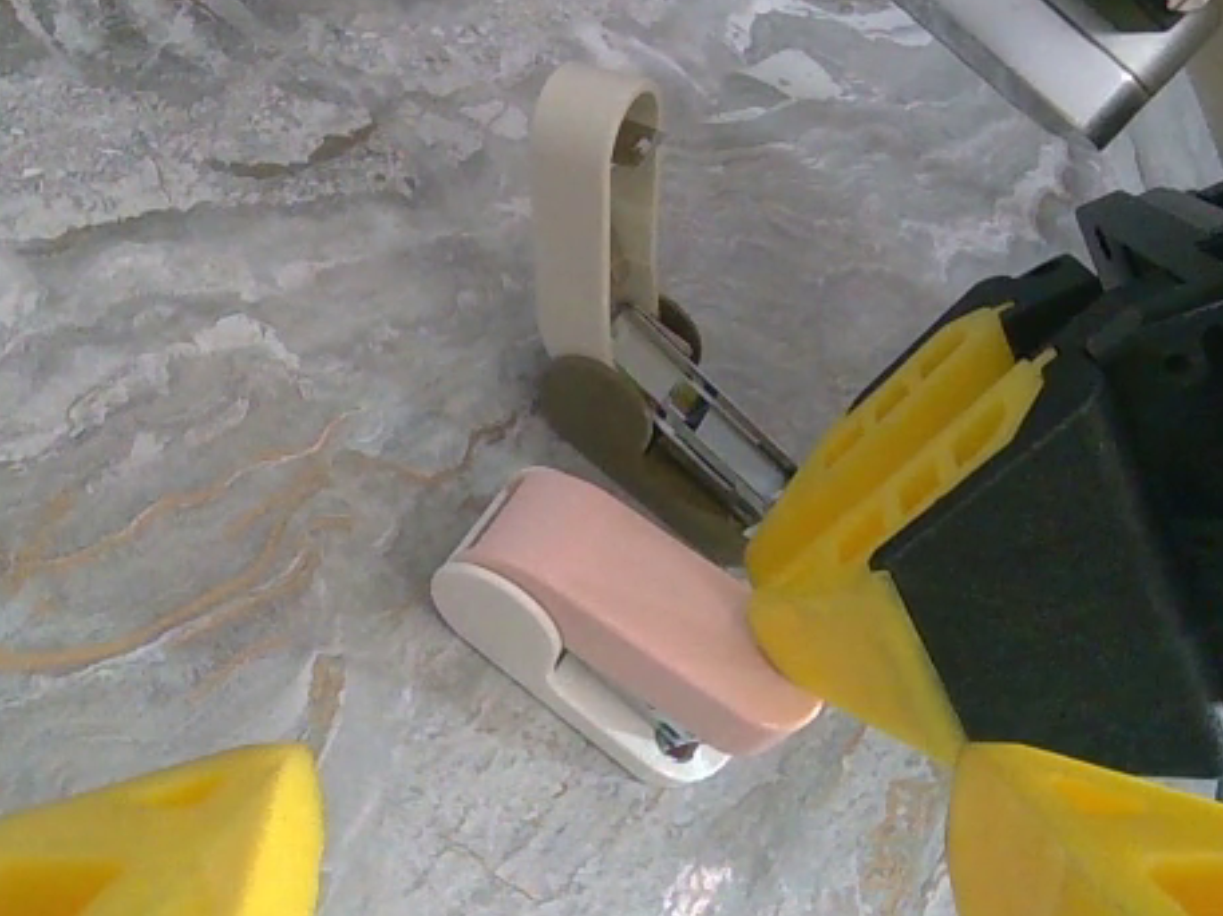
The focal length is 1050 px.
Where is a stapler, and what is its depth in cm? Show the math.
Pixel: (603, 614)
Edges: (481, 515), (773, 746)
Size in pixels = √((773 − 481)² + (746 − 515)²) = 372 px
Real size ≈ 6.3 cm
Depth = focal length × real size ÷ size in pixels = 1050 × 6.3 ÷ 372 = 17.8 cm
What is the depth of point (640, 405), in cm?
20.7
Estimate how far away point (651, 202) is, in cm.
20.0
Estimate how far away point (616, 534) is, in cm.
18.0
